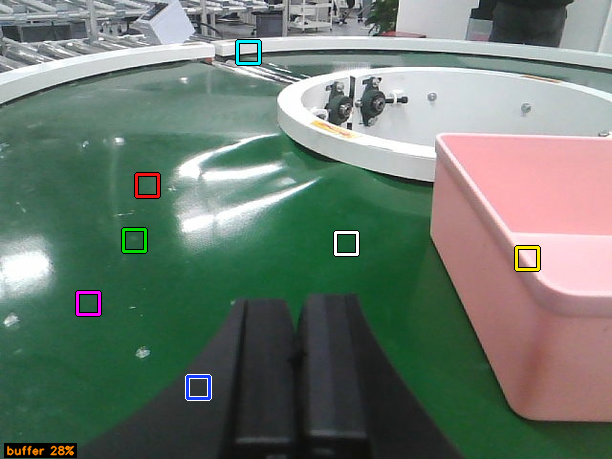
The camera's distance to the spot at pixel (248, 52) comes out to 56 inches.
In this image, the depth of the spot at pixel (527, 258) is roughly 10 inches.
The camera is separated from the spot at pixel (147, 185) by 22 inches.
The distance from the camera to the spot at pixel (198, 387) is 3 inches.
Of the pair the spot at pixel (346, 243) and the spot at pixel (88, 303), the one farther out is the spot at pixel (346, 243).
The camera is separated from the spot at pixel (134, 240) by 18 inches.
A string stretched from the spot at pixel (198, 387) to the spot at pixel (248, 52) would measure 56 inches.
